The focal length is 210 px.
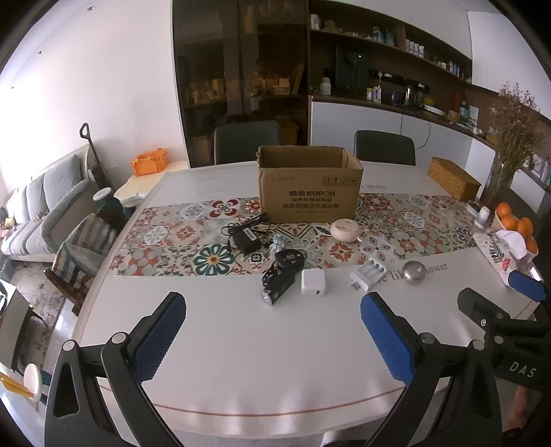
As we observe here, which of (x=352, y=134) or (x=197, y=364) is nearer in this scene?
(x=197, y=364)

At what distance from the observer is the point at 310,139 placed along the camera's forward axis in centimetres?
124.1

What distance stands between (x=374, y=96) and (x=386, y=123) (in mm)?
326

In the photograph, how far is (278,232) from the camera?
502 mm

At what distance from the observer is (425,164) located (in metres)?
1.271

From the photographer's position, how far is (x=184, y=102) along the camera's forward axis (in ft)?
3.706

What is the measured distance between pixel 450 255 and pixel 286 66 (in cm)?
140.1

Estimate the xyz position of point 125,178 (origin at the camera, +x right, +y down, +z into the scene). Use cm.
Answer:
(-149.5, -56.3, 170.6)

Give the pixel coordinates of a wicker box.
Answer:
(452, 179)

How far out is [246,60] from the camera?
1.012m

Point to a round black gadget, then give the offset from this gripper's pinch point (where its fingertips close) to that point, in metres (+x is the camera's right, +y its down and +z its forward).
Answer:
[290,258], offset (0.033, 0.012, 0.271)

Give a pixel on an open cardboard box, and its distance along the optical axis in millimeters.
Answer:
(308, 186), 448 millimeters

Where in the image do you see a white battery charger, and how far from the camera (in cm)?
(368, 272), 38.9 cm

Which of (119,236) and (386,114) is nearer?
(119,236)

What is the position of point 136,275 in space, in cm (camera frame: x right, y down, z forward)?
(-31.2, 9.5, 40.2)

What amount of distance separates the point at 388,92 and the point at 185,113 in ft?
5.306

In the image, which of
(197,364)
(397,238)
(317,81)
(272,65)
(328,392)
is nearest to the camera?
(328,392)

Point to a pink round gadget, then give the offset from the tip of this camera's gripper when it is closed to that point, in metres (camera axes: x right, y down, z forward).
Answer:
(344,229), offset (0.156, -0.044, 0.316)

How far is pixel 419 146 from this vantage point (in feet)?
3.928

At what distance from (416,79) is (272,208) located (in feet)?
6.437

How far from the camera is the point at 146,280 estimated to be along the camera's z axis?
391 mm

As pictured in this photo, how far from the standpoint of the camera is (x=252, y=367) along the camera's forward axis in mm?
269

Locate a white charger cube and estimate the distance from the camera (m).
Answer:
[313,282], 0.354 m
